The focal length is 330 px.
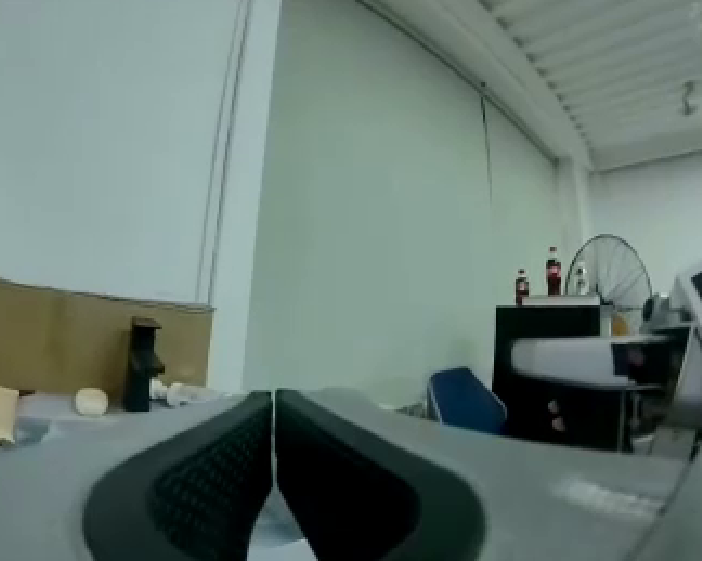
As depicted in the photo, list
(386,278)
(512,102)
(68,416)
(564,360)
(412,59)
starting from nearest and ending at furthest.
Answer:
1. (564,360)
2. (68,416)
3. (386,278)
4. (412,59)
5. (512,102)

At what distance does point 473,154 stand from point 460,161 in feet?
0.688

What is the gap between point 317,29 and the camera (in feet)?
3.894

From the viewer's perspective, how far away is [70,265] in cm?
50.0

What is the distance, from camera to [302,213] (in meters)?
1.122

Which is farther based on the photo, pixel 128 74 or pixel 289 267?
pixel 289 267

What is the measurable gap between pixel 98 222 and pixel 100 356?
0.907 ft

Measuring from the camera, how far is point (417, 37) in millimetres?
1690

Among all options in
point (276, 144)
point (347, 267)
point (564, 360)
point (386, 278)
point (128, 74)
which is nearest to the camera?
point (564, 360)

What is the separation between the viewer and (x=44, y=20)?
15.56 inches

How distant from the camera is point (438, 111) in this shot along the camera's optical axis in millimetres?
1788

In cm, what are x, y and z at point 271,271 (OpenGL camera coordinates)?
(-25.4, 2.5, -104.1)

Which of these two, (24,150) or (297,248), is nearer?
(24,150)

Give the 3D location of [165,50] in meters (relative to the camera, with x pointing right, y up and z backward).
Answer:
(-0.449, 0.579, -0.611)

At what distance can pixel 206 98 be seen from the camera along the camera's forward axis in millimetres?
694

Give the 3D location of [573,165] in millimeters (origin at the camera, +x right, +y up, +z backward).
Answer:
(2634, 1231, -3451)

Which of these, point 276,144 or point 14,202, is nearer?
point 14,202

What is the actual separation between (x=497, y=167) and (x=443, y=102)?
72.8 centimetres

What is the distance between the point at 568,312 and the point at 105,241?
56.02 inches

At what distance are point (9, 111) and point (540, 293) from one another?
134.44 inches

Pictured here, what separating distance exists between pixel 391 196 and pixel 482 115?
1.359m

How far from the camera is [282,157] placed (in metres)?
1.065

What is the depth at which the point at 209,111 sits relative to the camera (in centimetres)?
70.0
